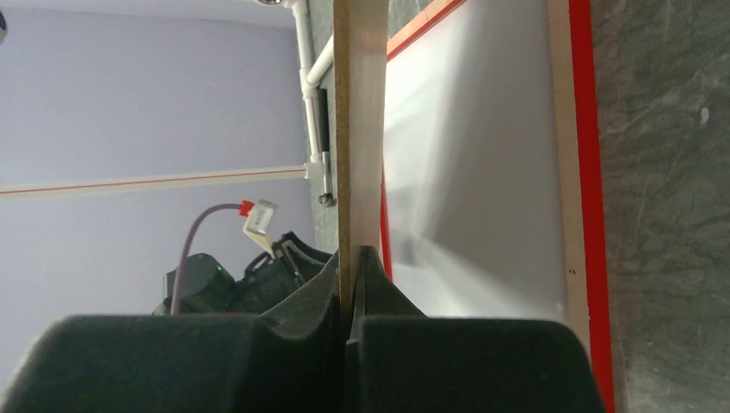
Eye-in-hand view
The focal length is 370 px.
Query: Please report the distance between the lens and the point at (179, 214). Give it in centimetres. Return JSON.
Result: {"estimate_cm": 87.1}
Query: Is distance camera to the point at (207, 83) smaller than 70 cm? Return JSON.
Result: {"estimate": false}
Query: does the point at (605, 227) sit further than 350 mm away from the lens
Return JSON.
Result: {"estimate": false}
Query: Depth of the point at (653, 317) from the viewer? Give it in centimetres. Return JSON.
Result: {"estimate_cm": 22.6}
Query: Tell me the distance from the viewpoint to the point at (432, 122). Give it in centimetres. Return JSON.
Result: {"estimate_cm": 42.3}
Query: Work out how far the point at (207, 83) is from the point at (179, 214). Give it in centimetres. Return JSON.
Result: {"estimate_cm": 32.1}
